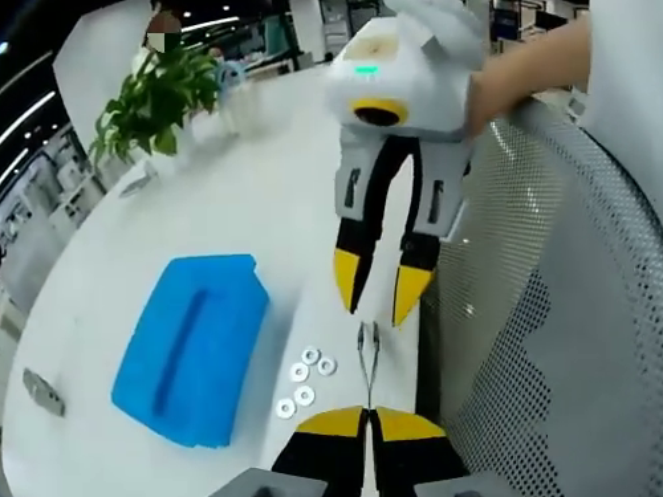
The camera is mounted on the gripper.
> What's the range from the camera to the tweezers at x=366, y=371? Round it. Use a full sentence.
Relative to the camera, the tweezers at x=366, y=371 sits at a depth of 0.20 metres.
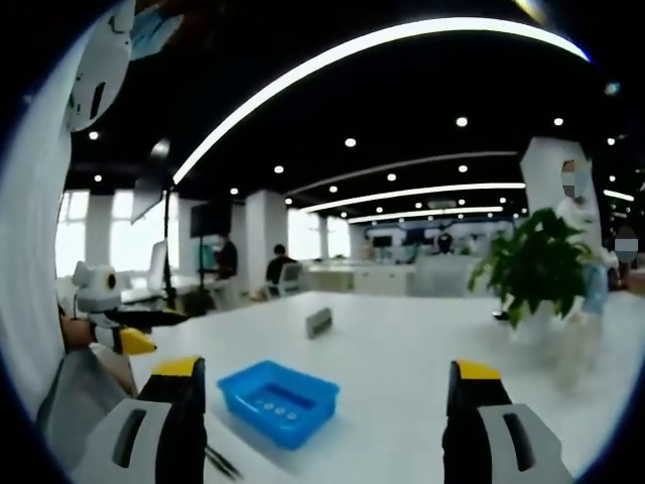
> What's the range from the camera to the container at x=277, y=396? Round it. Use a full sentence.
Relative to the camera, the container at x=277, y=396 sits at a depth of 0.32 metres.
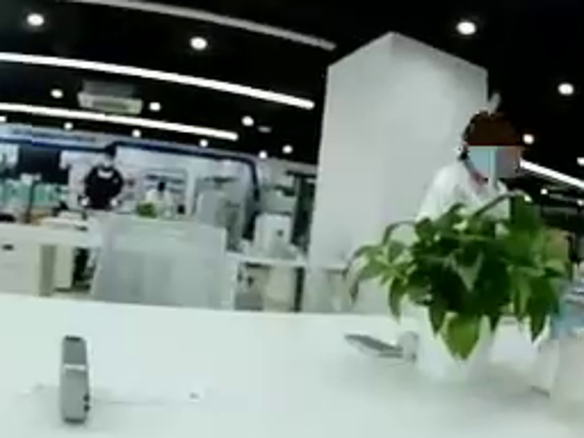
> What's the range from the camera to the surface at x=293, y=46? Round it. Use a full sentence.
Relative to the camera, the surface at x=293, y=46 sits at a depth of 4.33 metres.
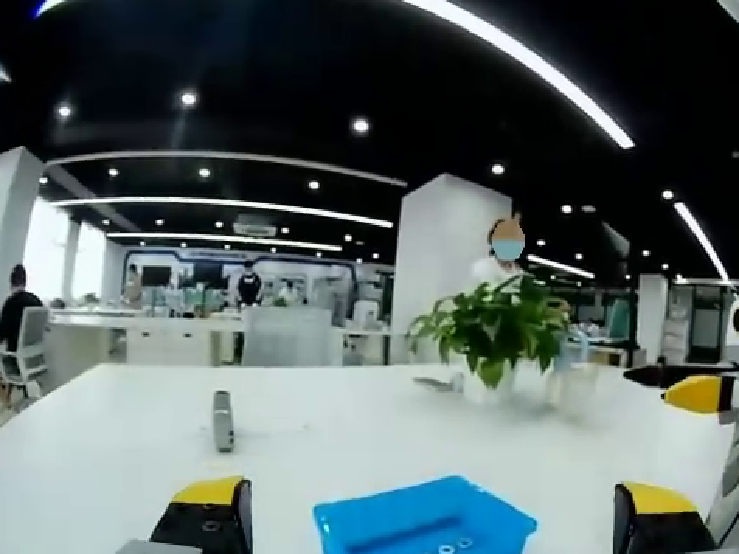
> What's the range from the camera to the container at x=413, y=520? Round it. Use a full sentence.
Relative to the camera, the container at x=413, y=520 sits at a depth of 0.26 metres.
